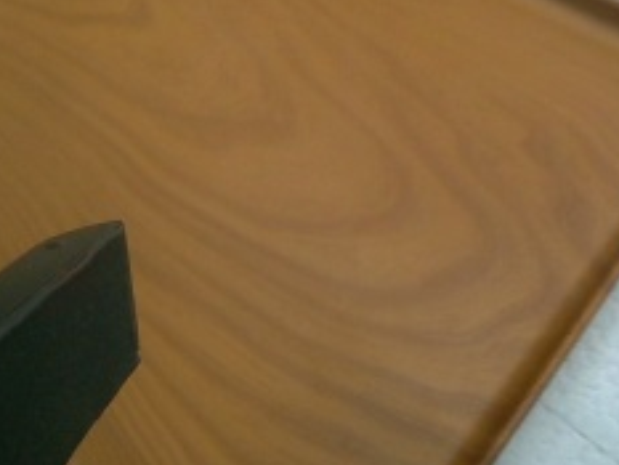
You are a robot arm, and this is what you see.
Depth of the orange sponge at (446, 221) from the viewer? I'd need a view that shows the orange sponge, and this one doesn't.
Depth estimate for the tray at (240, 179), please. 21.7 cm
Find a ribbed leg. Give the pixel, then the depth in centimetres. I'd need a view that shows the ribbed leg, and this one doesn't.
